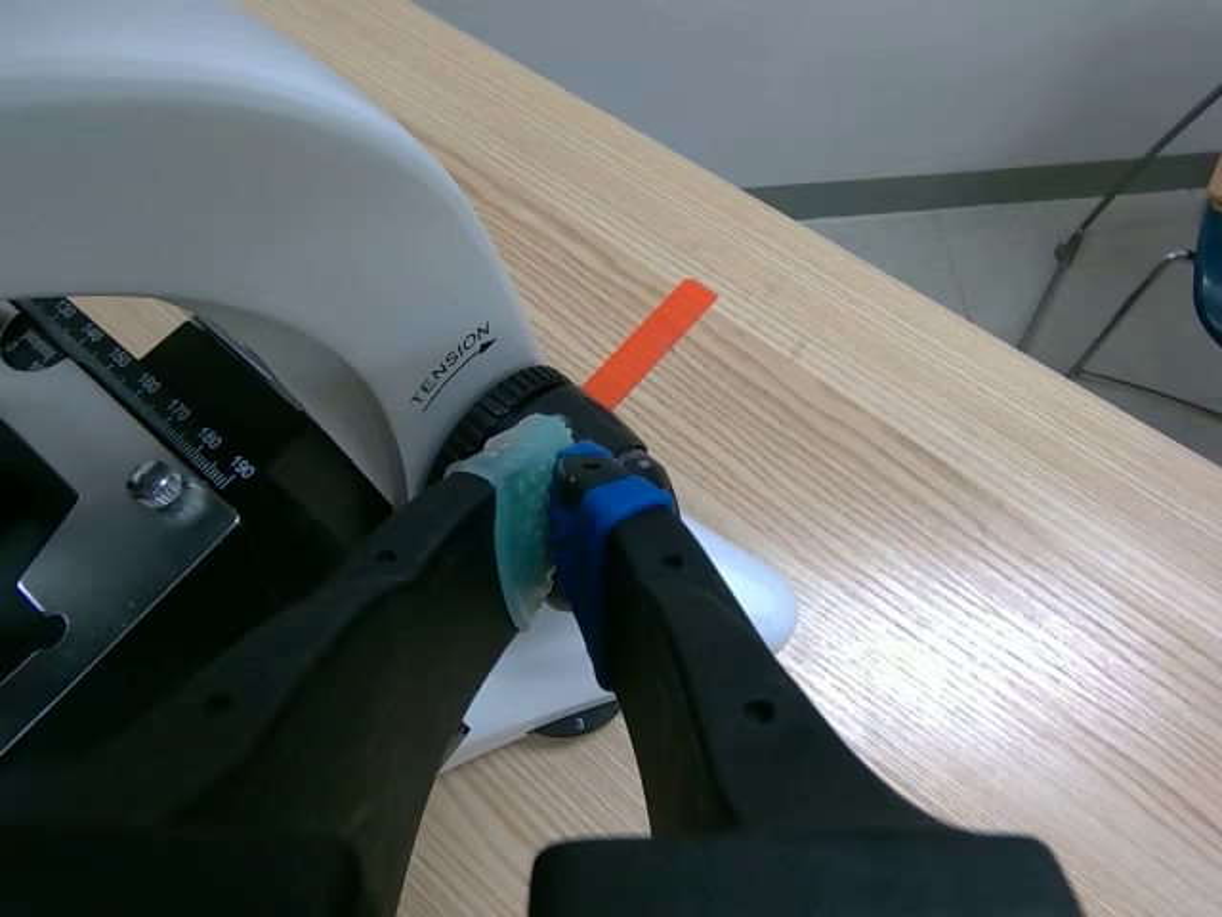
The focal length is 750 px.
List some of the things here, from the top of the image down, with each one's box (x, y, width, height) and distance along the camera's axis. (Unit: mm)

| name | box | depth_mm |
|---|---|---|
| chair | [1018, 84, 204, 268] | 1430 |
| orange tape strip | [584, 279, 134, 130] | 398 |

